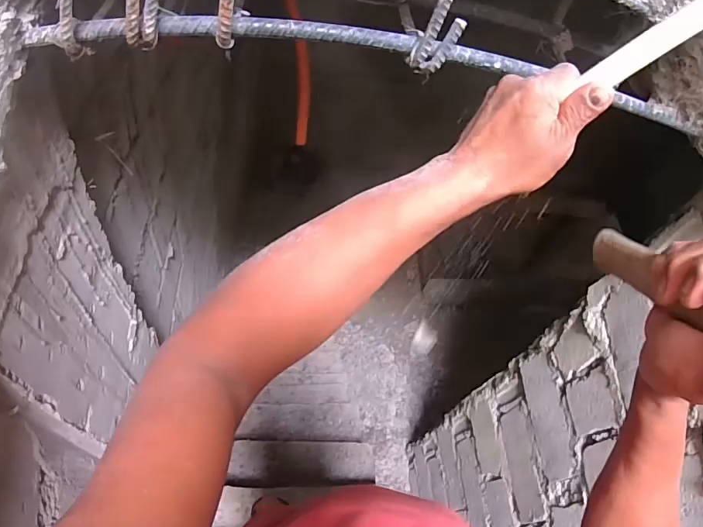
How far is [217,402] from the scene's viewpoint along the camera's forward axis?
11.03 inches

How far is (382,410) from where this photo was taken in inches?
109.02

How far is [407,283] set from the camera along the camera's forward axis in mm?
3231

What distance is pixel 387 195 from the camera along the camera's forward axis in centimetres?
33.2

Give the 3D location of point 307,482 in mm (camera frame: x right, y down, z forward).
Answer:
(-178, 813, 1643)

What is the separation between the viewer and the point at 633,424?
28.7 cm

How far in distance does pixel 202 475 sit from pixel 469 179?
258 mm

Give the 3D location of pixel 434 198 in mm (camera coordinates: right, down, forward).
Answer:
(57, -45, 323)

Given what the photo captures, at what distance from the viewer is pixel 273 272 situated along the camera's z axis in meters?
0.31

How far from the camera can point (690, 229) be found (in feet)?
2.52

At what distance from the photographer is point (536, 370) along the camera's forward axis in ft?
4.45

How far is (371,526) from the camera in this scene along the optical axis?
0.31 metres

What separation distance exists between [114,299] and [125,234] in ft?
0.72

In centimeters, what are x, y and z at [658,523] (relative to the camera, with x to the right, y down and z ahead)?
(24.5, 20.7, 28.0)
